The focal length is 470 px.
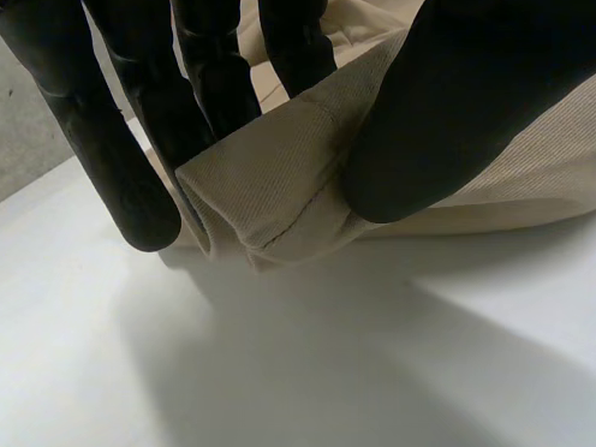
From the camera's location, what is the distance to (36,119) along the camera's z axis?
22.49 inches

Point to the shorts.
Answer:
(274,195)

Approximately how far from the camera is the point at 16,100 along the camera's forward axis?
0.555m

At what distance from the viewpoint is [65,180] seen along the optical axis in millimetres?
484

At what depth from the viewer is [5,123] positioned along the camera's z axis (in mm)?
554

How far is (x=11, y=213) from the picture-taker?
472mm

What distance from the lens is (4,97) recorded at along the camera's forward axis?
1.797ft

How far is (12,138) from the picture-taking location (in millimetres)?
562
